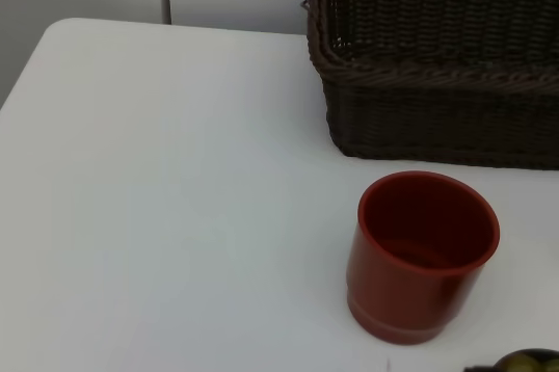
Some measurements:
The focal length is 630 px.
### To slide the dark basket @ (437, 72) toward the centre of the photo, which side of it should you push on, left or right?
right

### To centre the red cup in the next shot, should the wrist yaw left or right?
right

